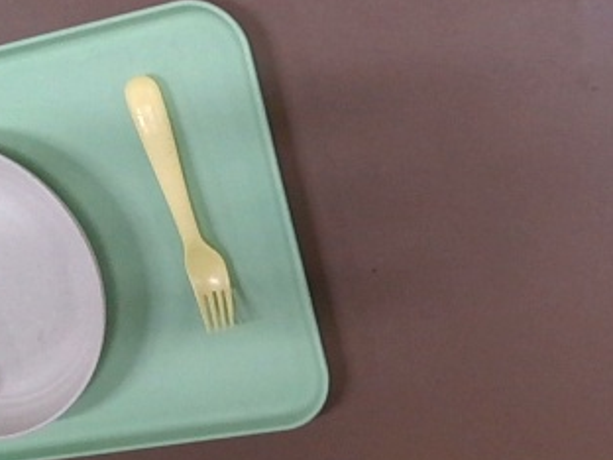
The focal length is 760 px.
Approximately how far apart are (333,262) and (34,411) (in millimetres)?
232

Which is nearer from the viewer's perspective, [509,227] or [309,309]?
[509,227]

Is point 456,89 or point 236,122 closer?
point 456,89

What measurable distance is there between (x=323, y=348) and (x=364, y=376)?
0.103ft

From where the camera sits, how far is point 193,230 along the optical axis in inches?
18.61

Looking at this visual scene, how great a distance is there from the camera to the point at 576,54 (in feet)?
1.317

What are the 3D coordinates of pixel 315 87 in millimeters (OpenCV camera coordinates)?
(6, -82, 441)

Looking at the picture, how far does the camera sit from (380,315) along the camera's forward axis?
1.524 ft

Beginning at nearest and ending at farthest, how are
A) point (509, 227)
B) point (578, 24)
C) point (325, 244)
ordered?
point (578, 24)
point (509, 227)
point (325, 244)

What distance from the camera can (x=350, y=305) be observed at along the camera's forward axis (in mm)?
467

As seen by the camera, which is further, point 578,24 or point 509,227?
point 509,227

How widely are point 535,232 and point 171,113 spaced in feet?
0.739

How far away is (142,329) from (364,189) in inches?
6.79

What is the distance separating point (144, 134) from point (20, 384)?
0.648ft

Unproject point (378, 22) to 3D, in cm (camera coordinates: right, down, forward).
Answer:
(4.1, -11.6, 42.4)

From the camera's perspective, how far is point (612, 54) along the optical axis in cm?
39.7

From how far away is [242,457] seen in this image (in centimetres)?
51.0

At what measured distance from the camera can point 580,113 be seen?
408 millimetres

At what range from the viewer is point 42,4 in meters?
0.468

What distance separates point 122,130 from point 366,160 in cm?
14.9

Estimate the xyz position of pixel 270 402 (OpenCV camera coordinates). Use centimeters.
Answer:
(-2.2, 11.0, 49.2)

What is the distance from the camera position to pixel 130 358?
50.8 cm

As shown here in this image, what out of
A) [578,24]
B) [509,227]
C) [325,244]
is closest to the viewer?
[578,24]
